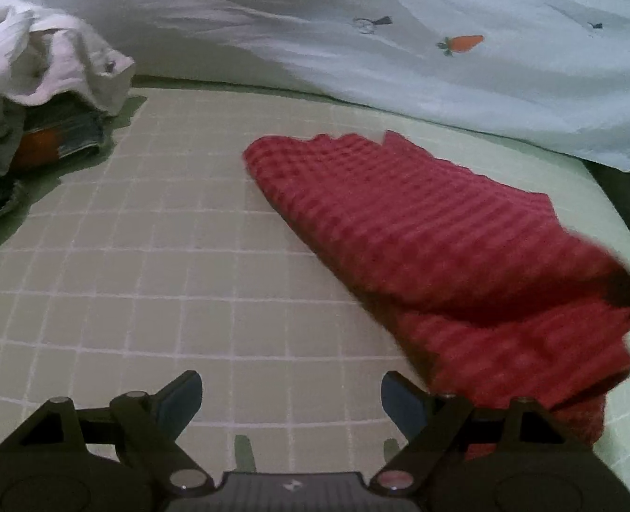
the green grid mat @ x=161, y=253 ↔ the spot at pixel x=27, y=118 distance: 23.8 cm
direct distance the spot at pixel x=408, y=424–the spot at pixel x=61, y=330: 24.2 cm
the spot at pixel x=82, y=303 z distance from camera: 22.7 cm
